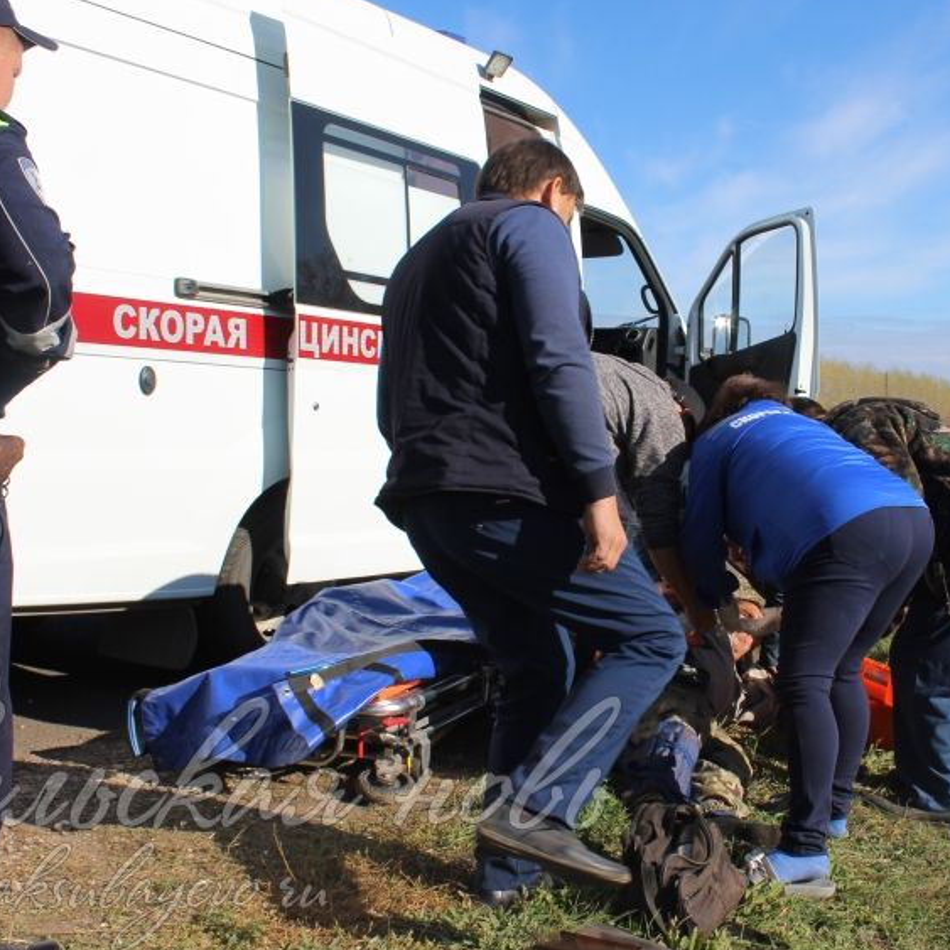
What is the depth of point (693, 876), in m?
2.604
